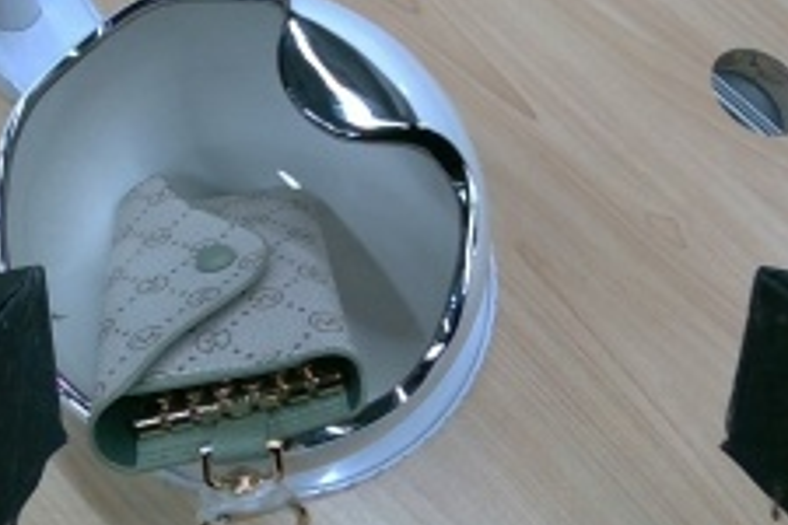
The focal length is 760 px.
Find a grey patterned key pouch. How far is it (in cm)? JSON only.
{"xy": [229, 372], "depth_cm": 17.1}
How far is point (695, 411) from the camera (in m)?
0.29
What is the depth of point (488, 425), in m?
0.28
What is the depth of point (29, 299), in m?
0.08
